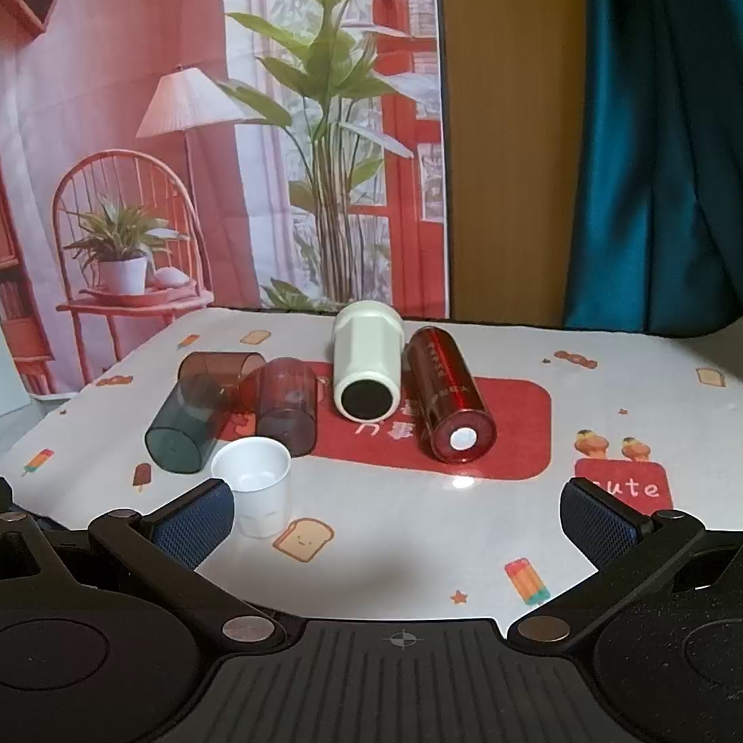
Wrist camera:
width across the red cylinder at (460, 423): 60 millimeters
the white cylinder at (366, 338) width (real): 74 millimeters
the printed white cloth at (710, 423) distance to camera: 500 millimeters
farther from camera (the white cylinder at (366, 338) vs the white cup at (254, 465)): The white cylinder
